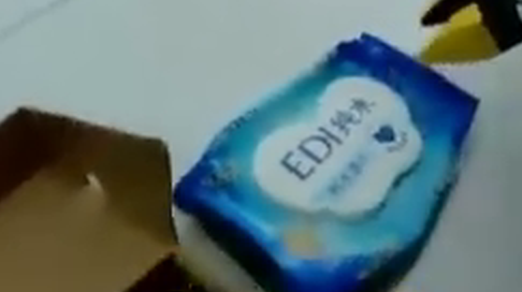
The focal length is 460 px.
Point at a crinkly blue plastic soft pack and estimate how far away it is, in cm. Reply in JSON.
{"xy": [323, 185], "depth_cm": 23.8}
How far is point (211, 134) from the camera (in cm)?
30.5
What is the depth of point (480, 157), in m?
0.303
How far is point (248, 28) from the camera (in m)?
0.383
